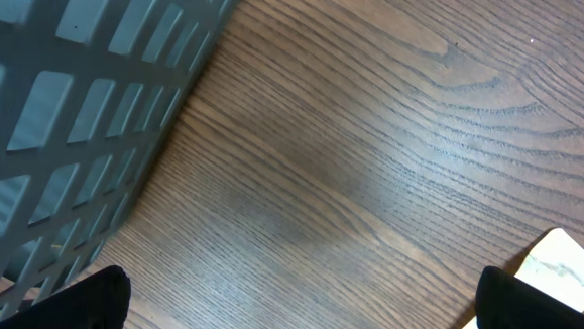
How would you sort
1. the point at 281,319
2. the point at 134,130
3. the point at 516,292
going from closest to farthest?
the point at 516,292, the point at 134,130, the point at 281,319

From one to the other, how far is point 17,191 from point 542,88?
0.280 m

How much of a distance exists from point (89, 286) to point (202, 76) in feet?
0.601

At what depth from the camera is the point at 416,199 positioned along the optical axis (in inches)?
8.92

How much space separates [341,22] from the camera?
0.220 m

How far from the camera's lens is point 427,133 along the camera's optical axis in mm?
221

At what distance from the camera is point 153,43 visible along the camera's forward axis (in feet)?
0.438

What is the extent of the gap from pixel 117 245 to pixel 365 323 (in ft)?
0.661

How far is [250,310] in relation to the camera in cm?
25.1

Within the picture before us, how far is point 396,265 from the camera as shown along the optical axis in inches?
9.19

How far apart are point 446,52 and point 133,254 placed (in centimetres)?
27.3

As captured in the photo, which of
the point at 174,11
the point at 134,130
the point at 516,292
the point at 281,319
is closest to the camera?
the point at 516,292

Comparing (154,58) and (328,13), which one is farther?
(328,13)

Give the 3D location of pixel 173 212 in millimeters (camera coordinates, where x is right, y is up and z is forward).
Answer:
(-90, -37, 250)

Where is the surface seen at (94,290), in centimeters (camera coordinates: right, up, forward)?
(-4.8, -3.0, 7.8)

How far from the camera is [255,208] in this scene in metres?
0.242

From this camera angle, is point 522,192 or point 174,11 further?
point 522,192

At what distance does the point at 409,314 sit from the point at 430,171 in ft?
0.350

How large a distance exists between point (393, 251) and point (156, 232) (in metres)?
0.179

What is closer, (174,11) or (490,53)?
(174,11)

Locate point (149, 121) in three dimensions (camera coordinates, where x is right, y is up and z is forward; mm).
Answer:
(-74, 22, 173)

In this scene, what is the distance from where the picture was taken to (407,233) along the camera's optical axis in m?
0.230

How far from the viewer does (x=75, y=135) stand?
120 mm
